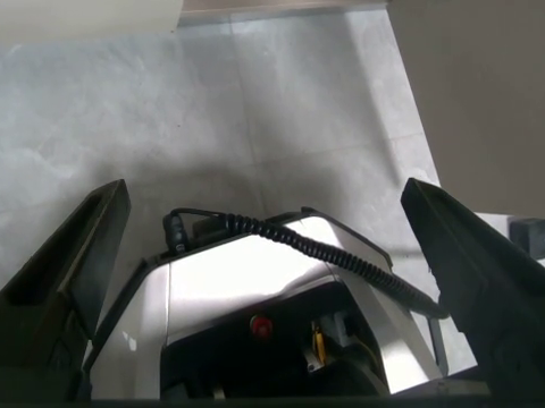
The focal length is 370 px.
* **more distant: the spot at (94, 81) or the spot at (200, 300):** the spot at (94, 81)
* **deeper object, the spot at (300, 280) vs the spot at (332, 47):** the spot at (332, 47)
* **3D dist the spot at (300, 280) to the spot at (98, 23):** 399 millimeters
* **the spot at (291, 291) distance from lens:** 465 millimeters
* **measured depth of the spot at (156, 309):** 419 millimeters
